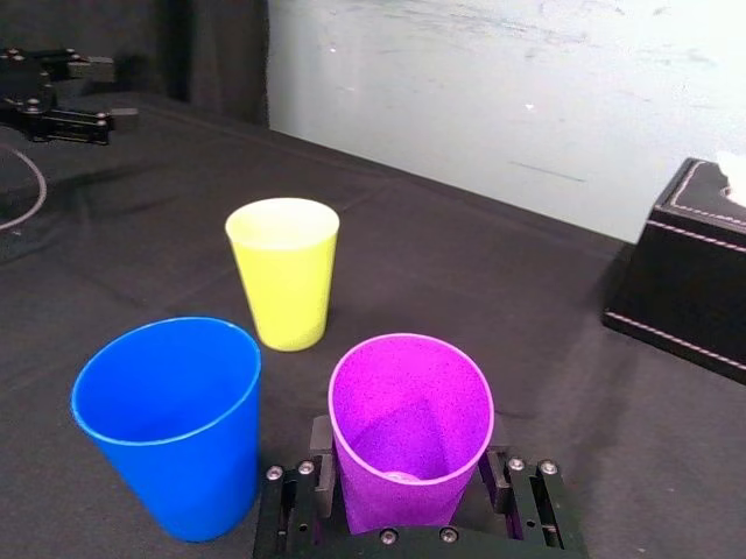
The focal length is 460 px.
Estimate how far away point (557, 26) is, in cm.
61.9
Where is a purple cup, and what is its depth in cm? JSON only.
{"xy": [408, 432], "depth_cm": 19.7}
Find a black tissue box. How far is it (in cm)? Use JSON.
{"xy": [695, 268], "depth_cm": 27.6}
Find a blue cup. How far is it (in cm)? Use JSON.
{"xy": [174, 425], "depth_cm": 21.2}
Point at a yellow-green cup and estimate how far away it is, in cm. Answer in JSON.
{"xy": [282, 273], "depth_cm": 25.0}
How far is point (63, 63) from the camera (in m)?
0.38
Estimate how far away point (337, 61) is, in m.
0.87
